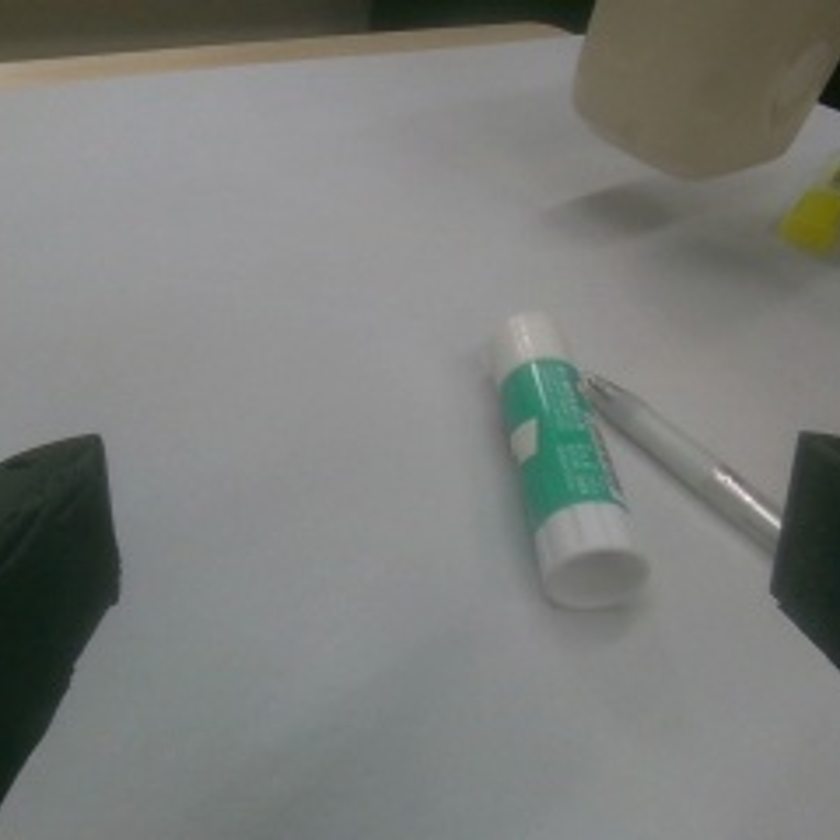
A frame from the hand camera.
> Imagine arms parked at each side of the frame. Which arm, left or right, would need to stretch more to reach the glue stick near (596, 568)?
left
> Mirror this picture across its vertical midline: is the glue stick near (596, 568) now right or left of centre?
left
